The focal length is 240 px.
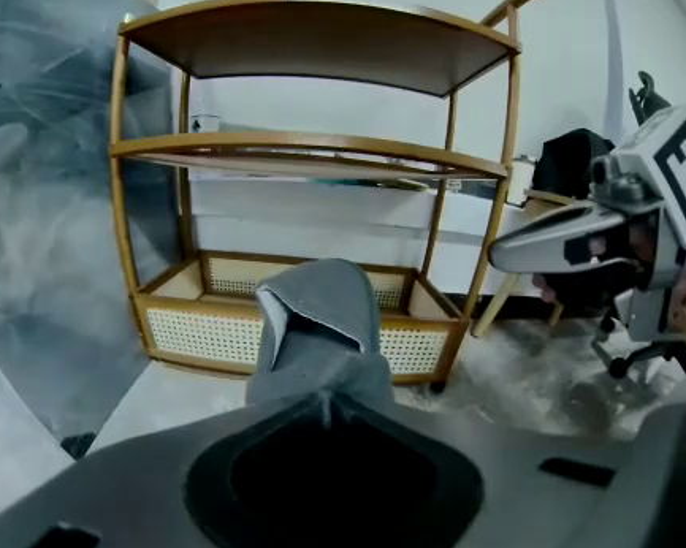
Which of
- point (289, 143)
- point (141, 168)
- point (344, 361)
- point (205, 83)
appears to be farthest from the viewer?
point (205, 83)

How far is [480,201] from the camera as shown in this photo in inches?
24.79

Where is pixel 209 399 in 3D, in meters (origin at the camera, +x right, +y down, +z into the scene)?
(-0.265, 0.258, 0.408)

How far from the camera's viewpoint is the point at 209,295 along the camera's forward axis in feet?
2.206

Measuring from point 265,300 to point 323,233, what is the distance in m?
0.516

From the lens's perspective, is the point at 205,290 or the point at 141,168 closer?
the point at 141,168

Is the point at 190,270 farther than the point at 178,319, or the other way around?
the point at 190,270

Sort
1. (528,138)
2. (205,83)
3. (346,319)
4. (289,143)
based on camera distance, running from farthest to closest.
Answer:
(528,138)
(205,83)
(289,143)
(346,319)

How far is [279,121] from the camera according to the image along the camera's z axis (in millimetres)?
640

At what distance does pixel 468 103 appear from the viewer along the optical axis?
26.58 inches

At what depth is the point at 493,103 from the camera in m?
0.678

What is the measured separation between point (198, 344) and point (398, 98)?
0.867 meters

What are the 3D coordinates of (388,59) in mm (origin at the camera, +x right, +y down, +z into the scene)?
(98, -417, 372)

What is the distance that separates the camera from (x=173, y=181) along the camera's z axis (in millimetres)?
512

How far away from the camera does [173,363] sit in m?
0.440

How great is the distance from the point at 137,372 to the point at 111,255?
0.270 meters

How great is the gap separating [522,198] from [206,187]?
1.034m

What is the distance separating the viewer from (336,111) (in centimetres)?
65.0

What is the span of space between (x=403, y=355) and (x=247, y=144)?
1.444ft

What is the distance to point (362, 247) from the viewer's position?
67.5 cm

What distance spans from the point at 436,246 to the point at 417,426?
0.677 meters

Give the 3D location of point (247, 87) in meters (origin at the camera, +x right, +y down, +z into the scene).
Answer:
(-0.279, -0.573, 0.584)

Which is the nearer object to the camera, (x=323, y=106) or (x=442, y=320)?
(x=442, y=320)
